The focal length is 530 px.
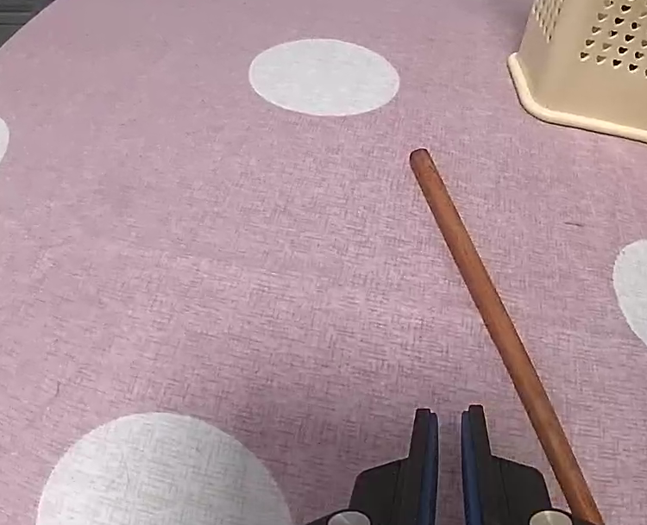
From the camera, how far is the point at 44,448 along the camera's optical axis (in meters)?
0.126

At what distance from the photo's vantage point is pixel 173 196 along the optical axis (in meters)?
0.184

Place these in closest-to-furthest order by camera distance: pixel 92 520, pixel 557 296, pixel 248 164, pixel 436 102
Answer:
pixel 92 520, pixel 557 296, pixel 248 164, pixel 436 102

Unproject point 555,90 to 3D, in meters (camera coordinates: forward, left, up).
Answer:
(0.217, -0.103, 0.081)

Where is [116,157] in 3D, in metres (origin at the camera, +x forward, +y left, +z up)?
(0.197, 0.084, 0.041)

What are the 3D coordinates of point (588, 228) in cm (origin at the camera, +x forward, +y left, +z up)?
(18.4, -10.1, 1.4)

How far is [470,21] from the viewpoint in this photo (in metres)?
0.289

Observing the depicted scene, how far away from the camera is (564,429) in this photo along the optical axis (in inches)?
5.27

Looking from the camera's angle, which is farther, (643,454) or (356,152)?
(356,152)

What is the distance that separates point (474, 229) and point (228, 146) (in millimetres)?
99

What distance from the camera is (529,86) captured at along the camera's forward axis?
0.233 m

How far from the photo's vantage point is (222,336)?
150 millimetres

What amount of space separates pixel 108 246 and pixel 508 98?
0.619 ft

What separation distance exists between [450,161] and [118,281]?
0.131m

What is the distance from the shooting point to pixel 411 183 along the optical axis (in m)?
0.193

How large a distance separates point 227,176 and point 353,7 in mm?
160

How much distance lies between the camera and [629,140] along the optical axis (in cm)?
22.5

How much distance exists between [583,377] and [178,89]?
0.202m

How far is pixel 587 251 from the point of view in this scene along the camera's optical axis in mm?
177

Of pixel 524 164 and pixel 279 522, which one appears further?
pixel 524 164

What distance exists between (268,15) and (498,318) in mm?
216

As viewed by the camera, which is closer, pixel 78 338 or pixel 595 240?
pixel 78 338

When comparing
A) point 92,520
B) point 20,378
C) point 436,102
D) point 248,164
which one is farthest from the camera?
point 436,102
